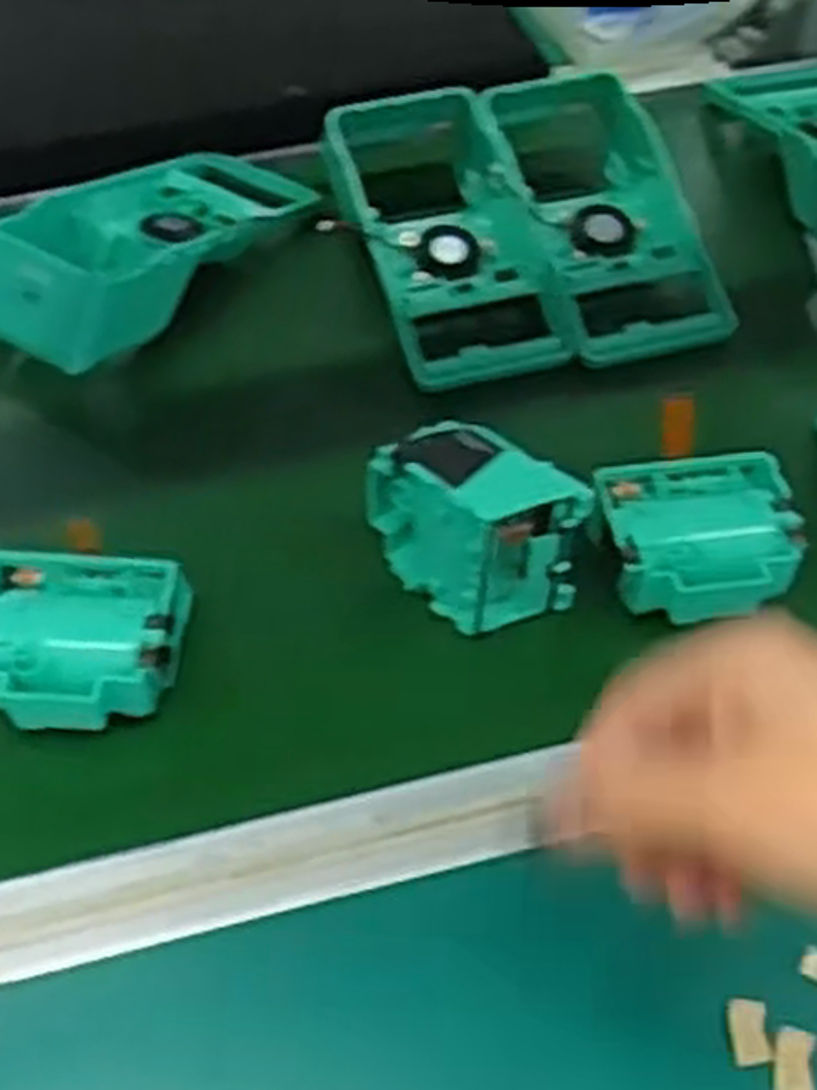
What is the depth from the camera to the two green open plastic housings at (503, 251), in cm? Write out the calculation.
Edges: (368, 257), (684, 195)
Real size across the view ≈ 16.1 cm
Apparent size = √((684 − 368)² + (257 − 195)²) = 322 px
Focal length ≈ 1310 px
Distance from the camera = focal length × real size ÷ apparent size = 1310 × 16.1 ÷ 322 = 65.5 cm
